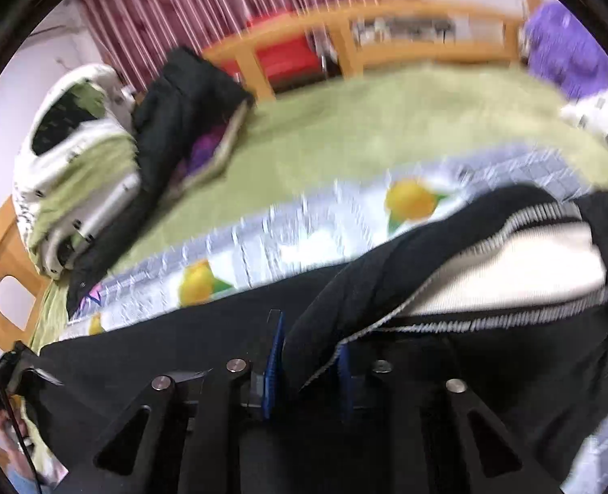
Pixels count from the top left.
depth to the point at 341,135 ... 15.6 in.
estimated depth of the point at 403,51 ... 20.9 in.
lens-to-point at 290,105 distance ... 22.6 in.
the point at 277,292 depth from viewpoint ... 8.1 in.
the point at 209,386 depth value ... 2.5 in.
